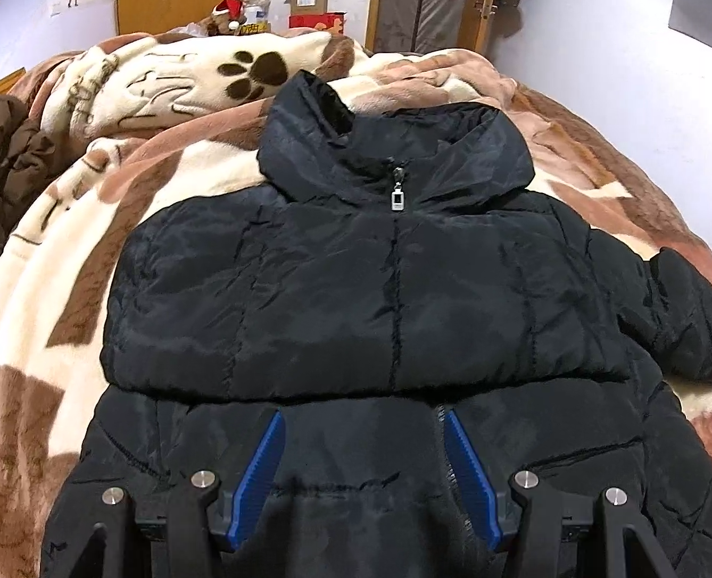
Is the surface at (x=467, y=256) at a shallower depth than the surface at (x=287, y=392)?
No.

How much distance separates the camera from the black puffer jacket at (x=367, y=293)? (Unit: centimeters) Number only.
20.1

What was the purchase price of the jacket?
The photo cannot show that.

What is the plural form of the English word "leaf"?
Leaves

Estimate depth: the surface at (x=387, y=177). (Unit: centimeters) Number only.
29.6

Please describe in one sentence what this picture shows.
A black padded jacket lies on a brown and cream patterned blanket, with the two blue-padded fingers of a gripper in the foreground.

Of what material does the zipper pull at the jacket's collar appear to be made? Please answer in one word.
Metal

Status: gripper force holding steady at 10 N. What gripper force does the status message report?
10 N

